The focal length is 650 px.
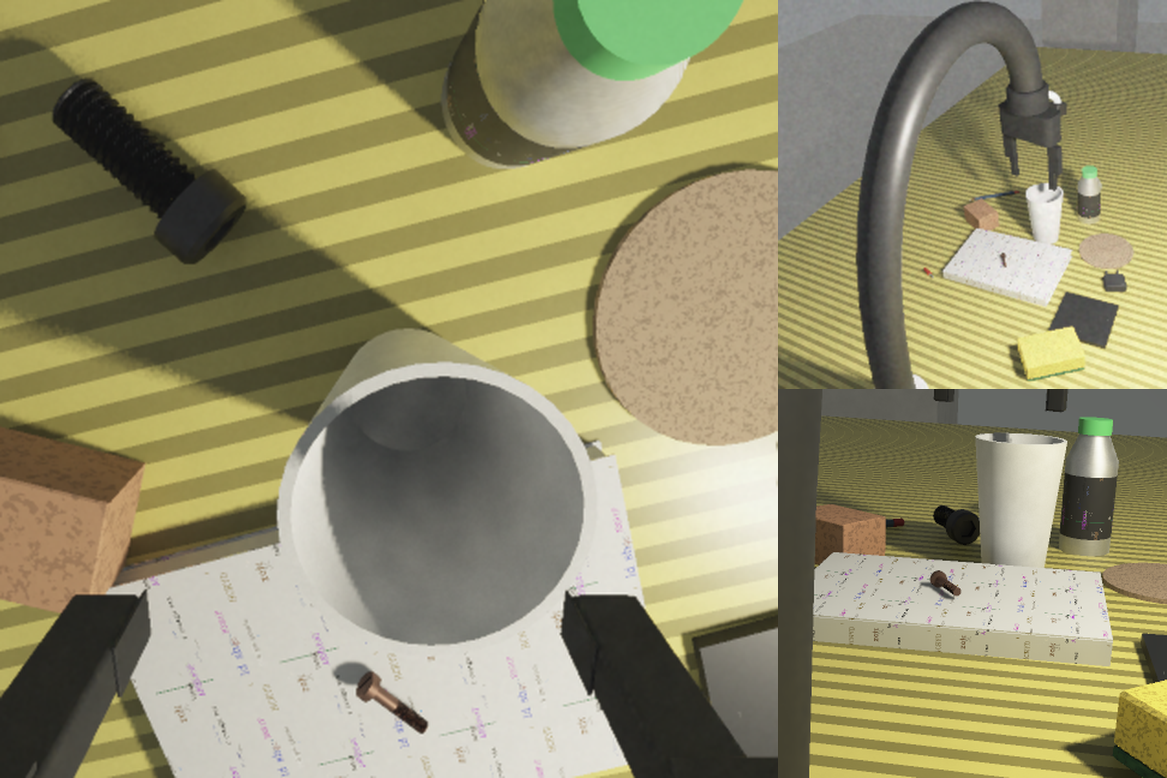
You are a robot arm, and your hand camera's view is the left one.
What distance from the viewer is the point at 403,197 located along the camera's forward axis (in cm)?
23.3

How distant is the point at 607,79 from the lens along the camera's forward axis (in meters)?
0.129

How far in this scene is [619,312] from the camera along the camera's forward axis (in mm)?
242

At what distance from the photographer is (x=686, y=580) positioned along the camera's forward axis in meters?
0.277

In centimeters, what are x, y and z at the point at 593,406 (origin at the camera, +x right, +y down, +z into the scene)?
(8.0, 0.7, 25.5)

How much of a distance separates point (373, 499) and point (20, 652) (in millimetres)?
184

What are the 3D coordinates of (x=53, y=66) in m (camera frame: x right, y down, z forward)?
(-0.114, -0.109, 0.218)

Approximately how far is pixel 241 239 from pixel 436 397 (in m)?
0.093

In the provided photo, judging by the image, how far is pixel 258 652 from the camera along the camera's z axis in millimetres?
259

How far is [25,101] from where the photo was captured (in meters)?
0.220

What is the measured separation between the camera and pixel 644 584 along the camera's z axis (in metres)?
0.277

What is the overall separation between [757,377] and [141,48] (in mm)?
251

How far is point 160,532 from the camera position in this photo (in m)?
0.263

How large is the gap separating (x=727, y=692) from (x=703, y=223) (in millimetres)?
200

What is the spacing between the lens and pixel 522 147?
0.573 ft

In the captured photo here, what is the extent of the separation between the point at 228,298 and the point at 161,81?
7.6 cm

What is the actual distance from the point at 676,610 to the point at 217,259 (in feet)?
0.782

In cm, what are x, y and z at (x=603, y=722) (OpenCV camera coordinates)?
(9.0, 14.0, 27.3)
